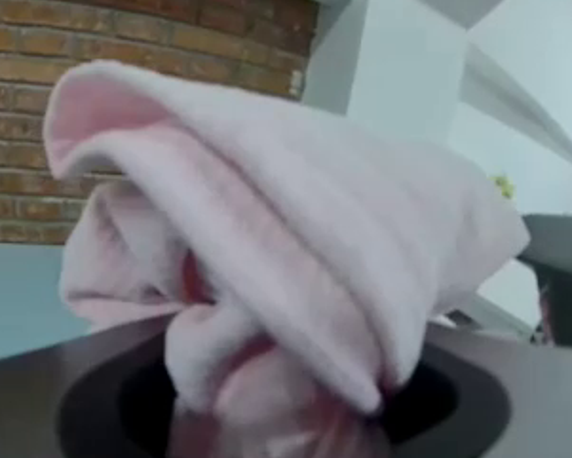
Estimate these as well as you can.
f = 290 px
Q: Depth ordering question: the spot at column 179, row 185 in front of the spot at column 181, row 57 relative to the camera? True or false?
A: true
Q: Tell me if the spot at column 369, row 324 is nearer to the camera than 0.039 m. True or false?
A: false
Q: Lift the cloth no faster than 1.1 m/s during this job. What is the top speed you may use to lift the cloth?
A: 1.1 m/s
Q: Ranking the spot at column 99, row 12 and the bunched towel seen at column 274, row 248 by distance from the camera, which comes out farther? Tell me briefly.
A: Looks like the spot at column 99, row 12.
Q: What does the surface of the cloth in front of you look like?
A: It looks soft and fuzzy, with several thick folds.
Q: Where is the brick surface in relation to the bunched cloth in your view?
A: The brick surface is behind the cloth, towards the upper left.
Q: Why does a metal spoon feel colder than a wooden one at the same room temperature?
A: Metal conducts heat away from the skin faster than wood does.
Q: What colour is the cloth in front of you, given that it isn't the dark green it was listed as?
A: Pink
